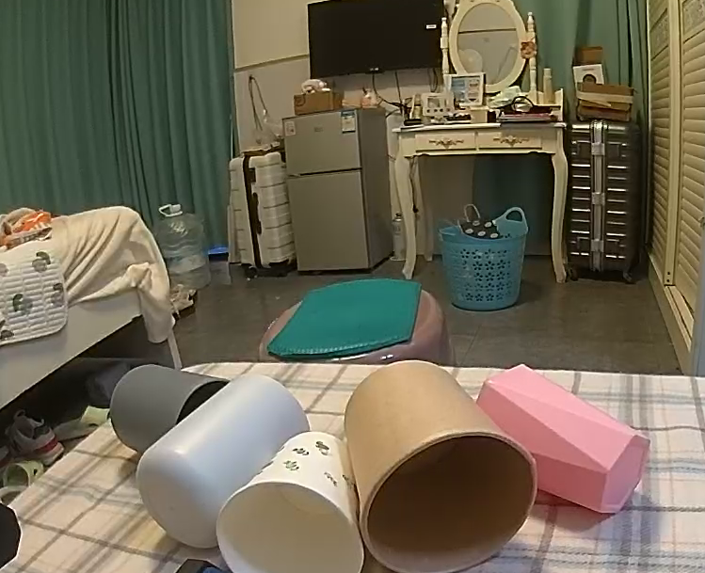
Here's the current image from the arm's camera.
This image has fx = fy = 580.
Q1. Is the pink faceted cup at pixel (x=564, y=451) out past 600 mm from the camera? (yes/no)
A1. no

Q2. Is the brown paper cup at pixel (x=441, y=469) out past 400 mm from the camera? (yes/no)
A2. no

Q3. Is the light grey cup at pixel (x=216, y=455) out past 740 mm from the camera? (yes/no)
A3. no

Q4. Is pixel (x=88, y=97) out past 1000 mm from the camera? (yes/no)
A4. yes

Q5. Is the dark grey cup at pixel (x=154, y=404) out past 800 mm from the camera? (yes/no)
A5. no

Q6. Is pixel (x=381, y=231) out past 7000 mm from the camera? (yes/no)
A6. no

